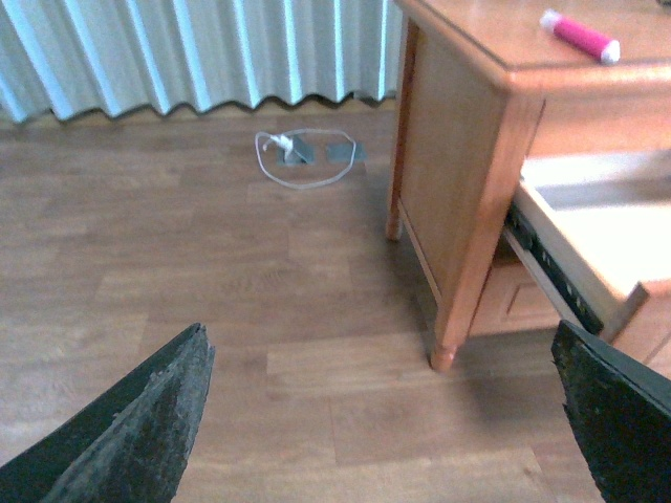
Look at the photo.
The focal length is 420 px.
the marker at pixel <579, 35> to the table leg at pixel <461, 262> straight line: 27 centimetres.
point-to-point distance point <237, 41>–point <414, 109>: 90 centimetres.
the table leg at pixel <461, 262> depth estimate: 53 centimetres.
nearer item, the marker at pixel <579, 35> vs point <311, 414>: The marker at pixel <579, 35>.
